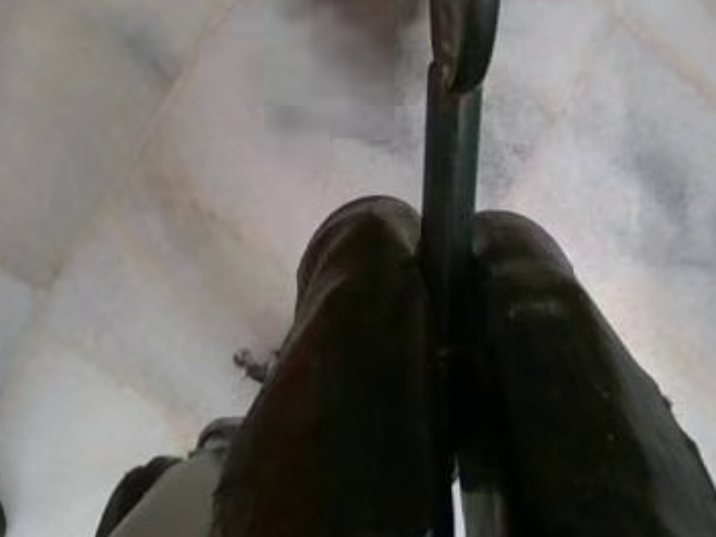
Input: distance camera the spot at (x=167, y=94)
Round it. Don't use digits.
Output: sixty-eight centimetres
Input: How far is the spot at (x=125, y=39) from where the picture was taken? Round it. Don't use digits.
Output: sixty-seven centimetres
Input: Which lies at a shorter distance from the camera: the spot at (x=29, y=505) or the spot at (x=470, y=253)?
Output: the spot at (x=470, y=253)
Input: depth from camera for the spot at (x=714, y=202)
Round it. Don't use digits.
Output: sixty-six centimetres
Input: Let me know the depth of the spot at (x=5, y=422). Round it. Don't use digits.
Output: seventy centimetres
